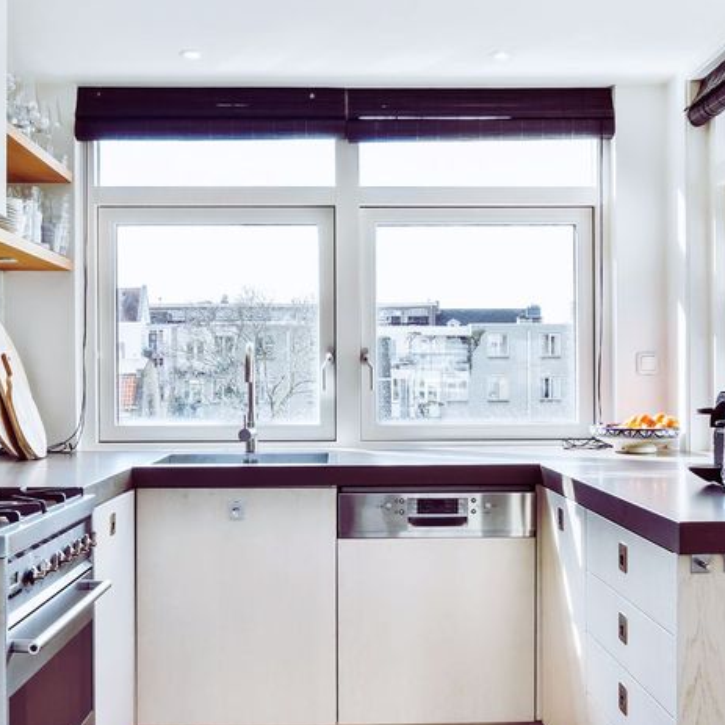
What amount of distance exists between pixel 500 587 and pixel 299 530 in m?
0.63

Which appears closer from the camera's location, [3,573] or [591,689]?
[3,573]

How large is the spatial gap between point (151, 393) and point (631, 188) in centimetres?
198

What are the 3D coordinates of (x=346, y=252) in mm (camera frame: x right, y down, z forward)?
(-59, -414, 3152)

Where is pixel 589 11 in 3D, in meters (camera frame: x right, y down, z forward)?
(0.68, -1.05, 2.53)

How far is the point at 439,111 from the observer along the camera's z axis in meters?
3.08

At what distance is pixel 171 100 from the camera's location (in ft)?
10.0

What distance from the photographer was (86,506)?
6.42 ft

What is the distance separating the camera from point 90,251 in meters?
3.15

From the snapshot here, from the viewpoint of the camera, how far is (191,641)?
2441 millimetres

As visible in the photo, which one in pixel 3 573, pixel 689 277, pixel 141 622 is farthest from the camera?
pixel 689 277

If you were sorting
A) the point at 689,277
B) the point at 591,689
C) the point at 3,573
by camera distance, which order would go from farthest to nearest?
the point at 689,277
the point at 591,689
the point at 3,573

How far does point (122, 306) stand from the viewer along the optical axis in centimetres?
318

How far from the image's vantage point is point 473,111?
309cm

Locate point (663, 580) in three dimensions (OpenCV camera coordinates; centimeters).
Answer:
(57, 41, 156)

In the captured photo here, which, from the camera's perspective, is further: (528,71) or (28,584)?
(528,71)

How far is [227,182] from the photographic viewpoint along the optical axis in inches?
125

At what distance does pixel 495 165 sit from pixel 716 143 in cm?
78

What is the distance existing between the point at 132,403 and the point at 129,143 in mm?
989

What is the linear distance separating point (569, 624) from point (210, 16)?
80.3 inches

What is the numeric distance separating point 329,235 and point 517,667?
5.53 ft

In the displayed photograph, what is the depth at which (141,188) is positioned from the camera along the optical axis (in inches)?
124

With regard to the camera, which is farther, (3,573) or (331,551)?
(331,551)
